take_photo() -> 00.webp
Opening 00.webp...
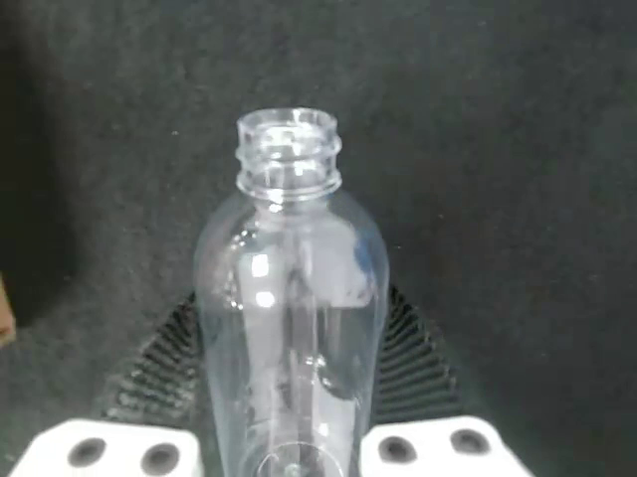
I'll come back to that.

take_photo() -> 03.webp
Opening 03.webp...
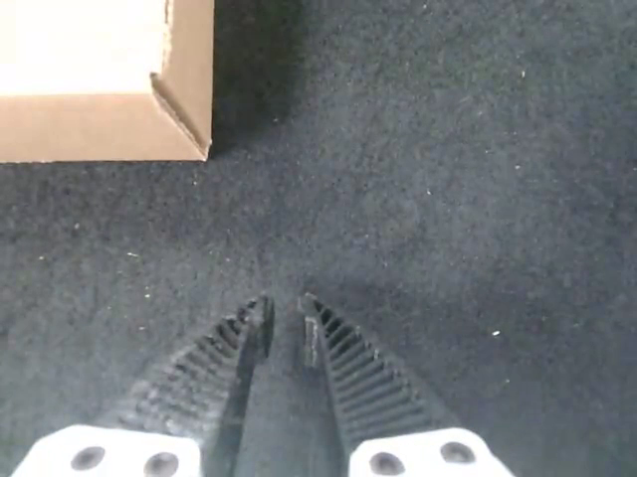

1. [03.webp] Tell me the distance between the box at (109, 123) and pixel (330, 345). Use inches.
3.0
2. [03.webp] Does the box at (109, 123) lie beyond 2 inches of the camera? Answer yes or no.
yes
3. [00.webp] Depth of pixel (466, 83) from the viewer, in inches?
6.1
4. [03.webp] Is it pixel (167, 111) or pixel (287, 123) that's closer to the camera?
pixel (167, 111)
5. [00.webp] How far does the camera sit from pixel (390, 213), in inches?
6.2
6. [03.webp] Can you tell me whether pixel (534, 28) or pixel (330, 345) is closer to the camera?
pixel (330, 345)
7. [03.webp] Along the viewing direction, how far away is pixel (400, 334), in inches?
5.6
